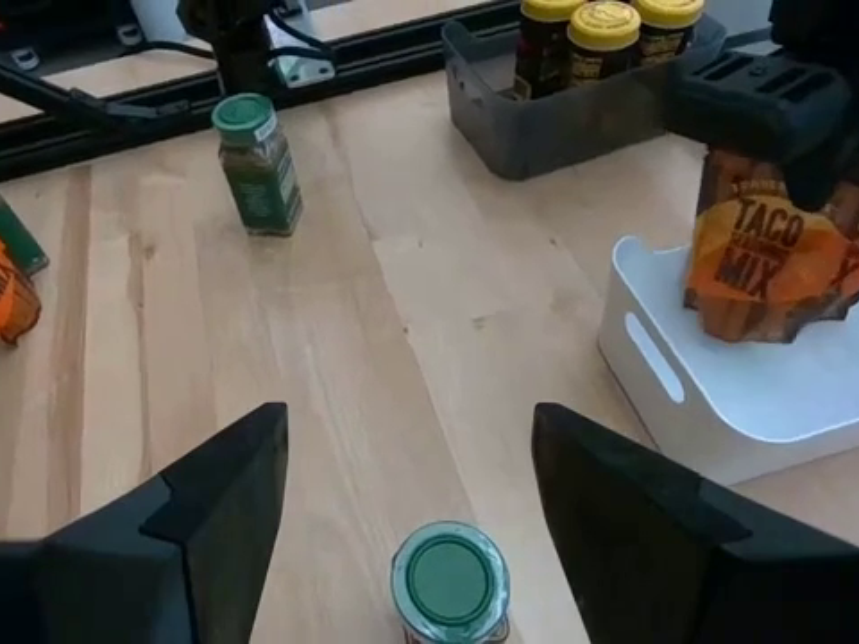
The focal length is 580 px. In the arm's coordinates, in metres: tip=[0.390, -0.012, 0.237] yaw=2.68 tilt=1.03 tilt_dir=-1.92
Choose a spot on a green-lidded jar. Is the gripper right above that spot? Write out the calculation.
Green-lidded jar: at (450, 569)
Where the gripper would land: (447, 595)
Offset right in the image ≈ 0.002 m
Offset up in the image ≈ 0.009 m
Image right, in the arm's axes = (cos(yaw), sin(yaw)) = (cos(2.68), sin(2.68)) = (-0.895, 0.445)
Image up, in the arm's axes = (-sin(yaw), cos(yaw)) = (-0.445, -0.895)
Move = offset right * image right + offset up * image up = 0.002 * (-0.895, 0.445) + 0.009 * (-0.445, -0.895) = (-0.006, -0.007) m
Goal = tip + move = (0.390, -0.012) + (-0.006, -0.007) = (0.384, -0.019) m
Distance to move = sqrt((-0.006)^2 + (-0.007)^2) = 0.009 m
Lined up (within 0.02 m)? 0.009 < 0.02, so yes
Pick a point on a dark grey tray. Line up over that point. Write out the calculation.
Dark grey tray: at (537, 135)
Where the gripper would land: (447, 595)
Offset right in the image ≈ 0.100 m
Offset up in the image ≈ 0.341 m
Image right, in the arm's axes = (cos(yaw), sin(yaw)) = (cos(2.68), sin(2.68)) = (-0.895, 0.445)
Image up, in the arm's axes = (-sin(yaw), cos(yaw)) = (-0.445, -0.895)
Move = offset right * image right + offset up * image up = 0.100 * (-0.895, 0.445) + 0.341 * (-0.445, -0.895) = (-0.241, -0.261) m
Goal = tip + move = (0.390, -0.012) + (-0.241, -0.261) = (0.149, -0.273) m
Distance to move = sqrt((-0.241)^2 + (-0.261)^2) = 0.355 m
Already lined up (within 0.02 m)? 0.355 >= 0.02, so no
